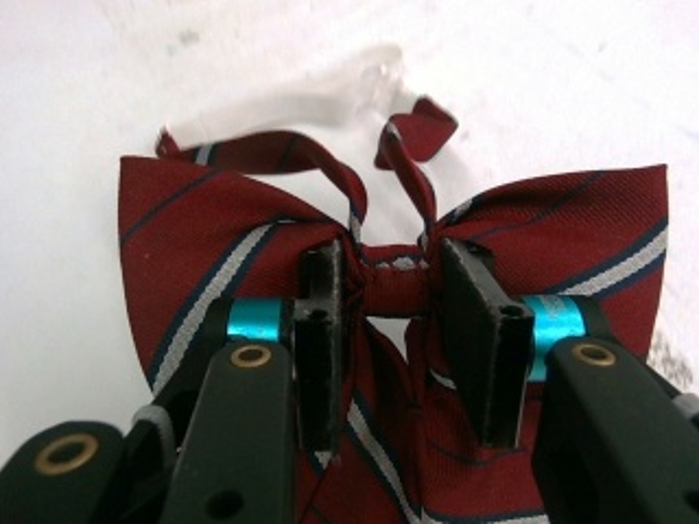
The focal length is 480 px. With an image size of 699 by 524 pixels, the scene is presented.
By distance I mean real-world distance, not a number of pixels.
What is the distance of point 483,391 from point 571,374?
1.6 centimetres

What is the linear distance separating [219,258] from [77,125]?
0.418 ft

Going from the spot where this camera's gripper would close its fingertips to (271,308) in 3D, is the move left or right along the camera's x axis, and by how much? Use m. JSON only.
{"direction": "left", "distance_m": 0.020}

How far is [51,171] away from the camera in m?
0.17

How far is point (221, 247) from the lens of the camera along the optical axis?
99 millimetres

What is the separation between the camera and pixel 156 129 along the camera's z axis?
7.25 inches

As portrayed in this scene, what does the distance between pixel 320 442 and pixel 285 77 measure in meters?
0.16

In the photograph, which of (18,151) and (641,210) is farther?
(18,151)

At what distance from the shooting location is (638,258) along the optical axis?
8.6 centimetres

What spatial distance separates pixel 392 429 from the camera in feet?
0.31

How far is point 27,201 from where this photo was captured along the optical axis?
6.60 inches

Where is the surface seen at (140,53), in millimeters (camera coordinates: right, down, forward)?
(-89, -89, 201)

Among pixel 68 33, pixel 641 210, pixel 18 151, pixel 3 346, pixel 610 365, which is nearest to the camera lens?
pixel 610 365

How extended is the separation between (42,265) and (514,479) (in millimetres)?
156

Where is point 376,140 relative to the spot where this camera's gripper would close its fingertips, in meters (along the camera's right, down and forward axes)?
(0.003, -0.054, 0.075)

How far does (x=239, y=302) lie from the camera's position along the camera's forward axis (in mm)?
81

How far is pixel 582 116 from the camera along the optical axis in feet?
0.65

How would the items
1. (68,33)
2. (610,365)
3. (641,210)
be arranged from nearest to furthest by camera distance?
(610,365) < (641,210) < (68,33)

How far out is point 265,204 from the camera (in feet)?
0.33

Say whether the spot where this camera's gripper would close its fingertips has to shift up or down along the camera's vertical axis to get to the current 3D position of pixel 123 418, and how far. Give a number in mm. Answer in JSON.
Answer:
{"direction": "down", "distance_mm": 40}

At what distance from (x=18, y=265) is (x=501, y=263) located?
0.510 ft

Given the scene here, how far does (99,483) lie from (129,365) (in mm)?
109

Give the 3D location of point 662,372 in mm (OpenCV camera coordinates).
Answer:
(102, 36, 154)

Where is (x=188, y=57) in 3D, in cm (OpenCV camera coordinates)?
(-6.9, -8.7, 20.1)

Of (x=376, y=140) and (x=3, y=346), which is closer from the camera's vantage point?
(x=3, y=346)

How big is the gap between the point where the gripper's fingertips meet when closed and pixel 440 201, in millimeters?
75
